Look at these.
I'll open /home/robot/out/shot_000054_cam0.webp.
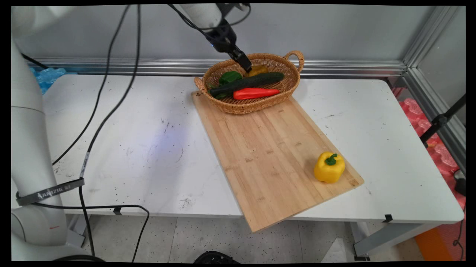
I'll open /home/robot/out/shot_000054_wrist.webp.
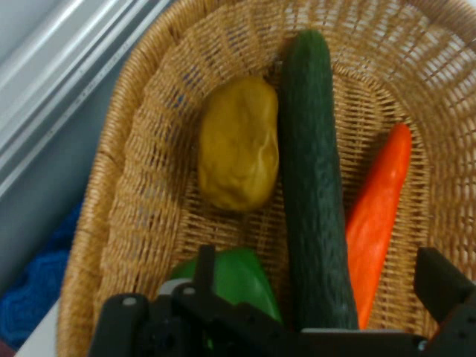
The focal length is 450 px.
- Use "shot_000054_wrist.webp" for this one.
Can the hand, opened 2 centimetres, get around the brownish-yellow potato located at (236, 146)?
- No
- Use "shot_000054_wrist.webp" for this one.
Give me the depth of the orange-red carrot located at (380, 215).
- 29.1 centimetres
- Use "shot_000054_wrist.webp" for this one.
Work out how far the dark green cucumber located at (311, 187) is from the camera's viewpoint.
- 26.4 centimetres
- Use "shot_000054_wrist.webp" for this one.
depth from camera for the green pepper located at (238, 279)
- 24.7 centimetres
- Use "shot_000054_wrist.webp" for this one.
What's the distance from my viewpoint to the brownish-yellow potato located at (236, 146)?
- 28.2 centimetres
